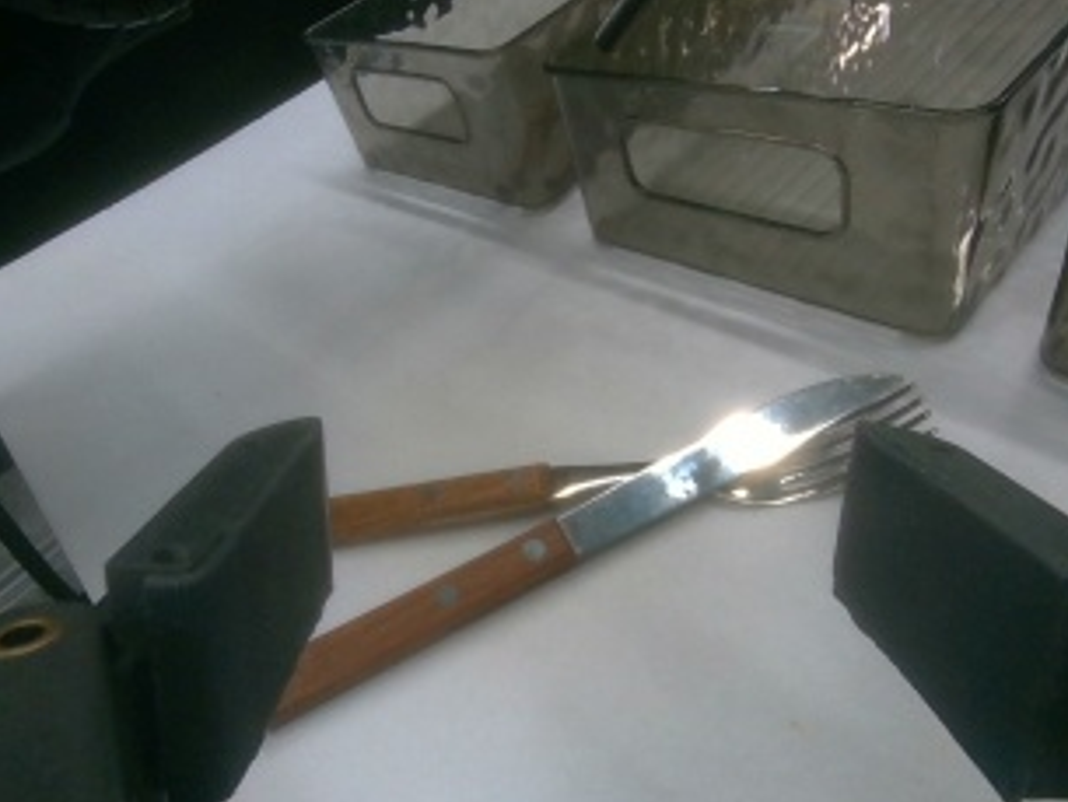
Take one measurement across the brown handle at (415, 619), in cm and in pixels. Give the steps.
Real size ~ 1.5 cm
Endpoints: (403, 597), (429, 646)
Size in the image = sqrt((429 - 403)**2 + (646 - 597)**2) = 55 px
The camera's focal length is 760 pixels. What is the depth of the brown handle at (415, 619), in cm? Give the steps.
Depth = focal length * real size / size in the image = 760 * 1.5 / 55 = 20.7 cm
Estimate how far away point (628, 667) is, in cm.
19.2
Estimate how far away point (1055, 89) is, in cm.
20.8
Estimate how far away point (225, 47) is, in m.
0.675
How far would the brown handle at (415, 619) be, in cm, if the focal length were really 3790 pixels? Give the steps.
Depth = focal length * real size / size in the image = 3790 * 1.5 / 55 = 103.4 cm
